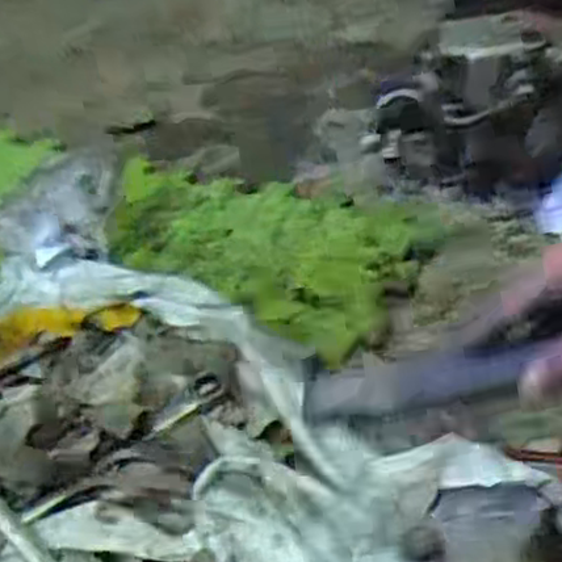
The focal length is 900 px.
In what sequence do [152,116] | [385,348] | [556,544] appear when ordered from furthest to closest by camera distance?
[152,116], [385,348], [556,544]

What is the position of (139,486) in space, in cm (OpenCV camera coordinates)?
(-9.2, 13.4, 57.9)

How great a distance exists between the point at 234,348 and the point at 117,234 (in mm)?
189

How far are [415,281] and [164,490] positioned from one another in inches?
11.00

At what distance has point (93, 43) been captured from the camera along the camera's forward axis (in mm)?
1144

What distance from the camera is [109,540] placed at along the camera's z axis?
1.806 ft

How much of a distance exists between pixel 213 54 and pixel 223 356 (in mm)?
564

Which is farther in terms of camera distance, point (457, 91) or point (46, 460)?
point (457, 91)

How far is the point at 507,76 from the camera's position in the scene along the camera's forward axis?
76.4 centimetres

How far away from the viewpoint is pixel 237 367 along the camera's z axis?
2.170ft

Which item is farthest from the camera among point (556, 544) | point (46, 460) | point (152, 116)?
point (152, 116)

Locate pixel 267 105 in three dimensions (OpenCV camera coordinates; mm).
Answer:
(-15, -190, 997)

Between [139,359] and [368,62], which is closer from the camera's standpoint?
[139,359]

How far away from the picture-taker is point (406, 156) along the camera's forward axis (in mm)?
822

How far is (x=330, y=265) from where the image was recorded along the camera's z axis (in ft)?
2.430

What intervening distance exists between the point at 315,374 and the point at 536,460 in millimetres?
170

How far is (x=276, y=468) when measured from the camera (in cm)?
58.3

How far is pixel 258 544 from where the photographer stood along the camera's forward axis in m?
0.548

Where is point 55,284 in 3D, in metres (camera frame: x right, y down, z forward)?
(-0.186, 0.003, 0.746)

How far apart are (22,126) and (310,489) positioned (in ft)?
1.794

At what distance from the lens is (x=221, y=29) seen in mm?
1144

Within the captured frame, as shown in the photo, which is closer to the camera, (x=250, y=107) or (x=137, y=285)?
(x=137, y=285)

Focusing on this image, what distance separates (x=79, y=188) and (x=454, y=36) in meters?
0.365
